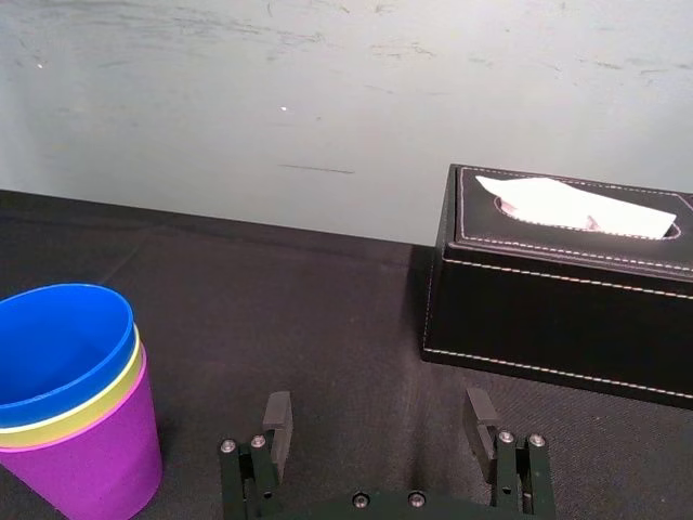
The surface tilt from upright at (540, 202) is 62°.
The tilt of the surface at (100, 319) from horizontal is 80°.
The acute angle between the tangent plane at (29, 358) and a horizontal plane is 86°.
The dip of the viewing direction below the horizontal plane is 35°.
